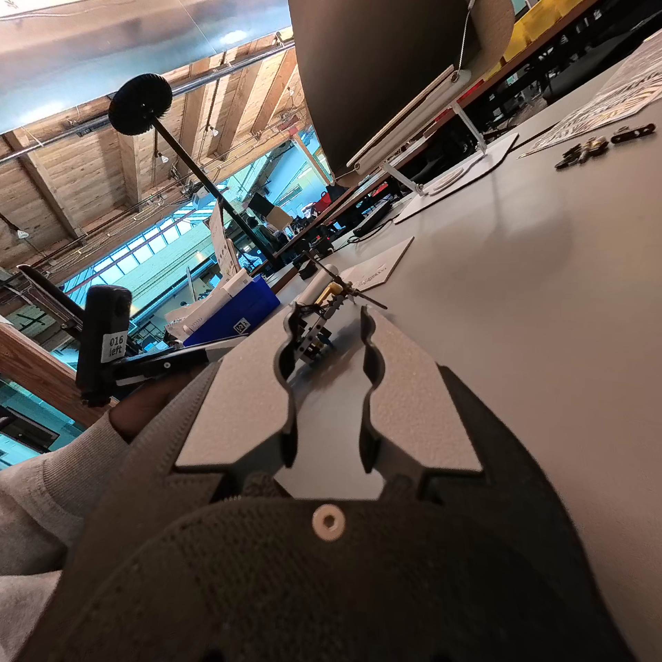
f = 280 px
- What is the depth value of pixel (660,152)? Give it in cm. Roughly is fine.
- 21 cm.
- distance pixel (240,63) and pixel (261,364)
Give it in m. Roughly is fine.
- 5.48 m
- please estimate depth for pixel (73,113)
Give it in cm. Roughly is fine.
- Approximately 314 cm.
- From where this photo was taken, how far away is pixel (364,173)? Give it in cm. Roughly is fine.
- Close to 53 cm.
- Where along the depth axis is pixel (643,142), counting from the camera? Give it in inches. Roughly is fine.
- 9 in from the camera.
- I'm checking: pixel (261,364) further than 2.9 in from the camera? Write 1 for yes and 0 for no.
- 1
